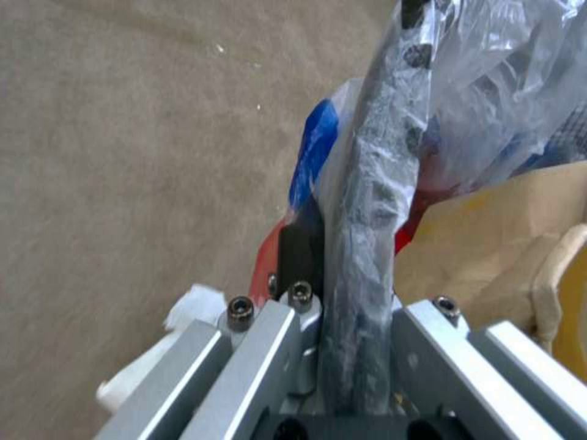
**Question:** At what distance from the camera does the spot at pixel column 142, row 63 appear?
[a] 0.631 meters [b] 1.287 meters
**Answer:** a

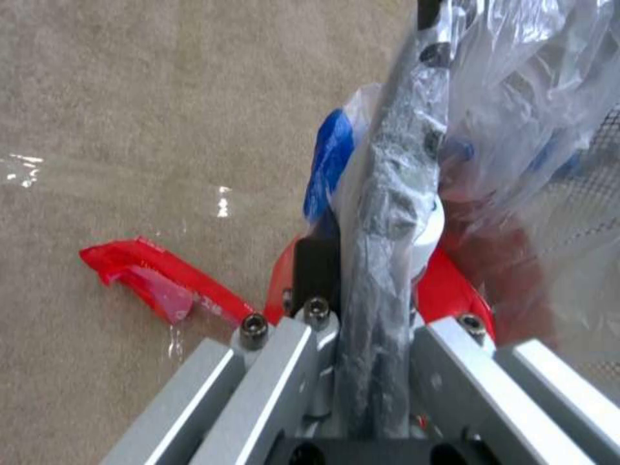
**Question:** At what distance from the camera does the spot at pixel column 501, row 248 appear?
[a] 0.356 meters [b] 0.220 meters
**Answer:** b

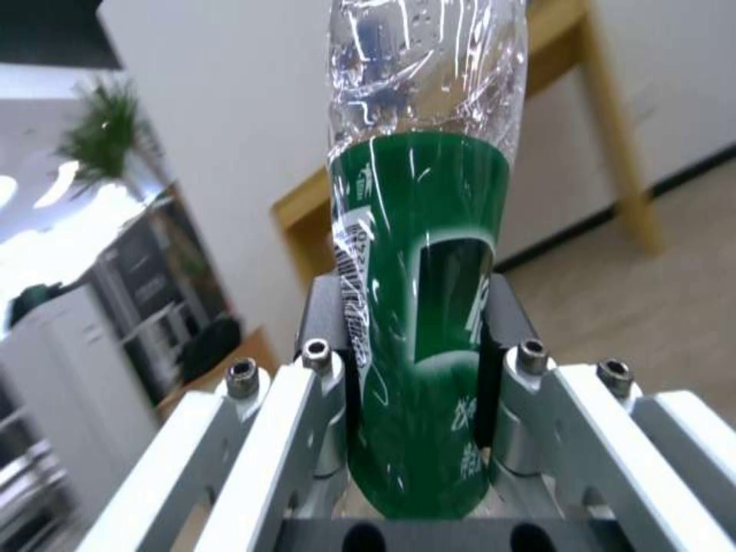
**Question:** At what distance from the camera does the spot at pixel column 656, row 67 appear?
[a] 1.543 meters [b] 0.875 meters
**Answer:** a

